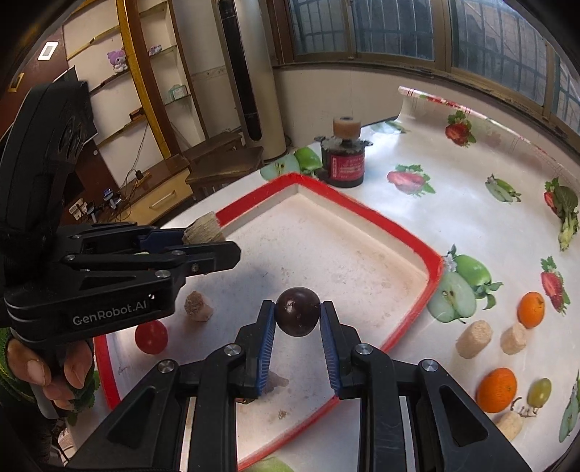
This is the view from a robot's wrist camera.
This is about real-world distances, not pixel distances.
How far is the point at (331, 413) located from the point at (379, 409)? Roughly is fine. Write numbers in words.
one hundred four millimetres
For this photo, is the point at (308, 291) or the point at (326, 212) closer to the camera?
the point at (308, 291)
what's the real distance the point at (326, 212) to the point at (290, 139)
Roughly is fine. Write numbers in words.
two thousand seventy-eight millimetres
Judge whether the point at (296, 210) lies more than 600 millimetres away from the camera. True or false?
false
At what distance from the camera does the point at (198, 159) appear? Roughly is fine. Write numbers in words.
one thousand one hundred ninety-four millimetres
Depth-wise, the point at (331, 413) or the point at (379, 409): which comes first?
the point at (379, 409)
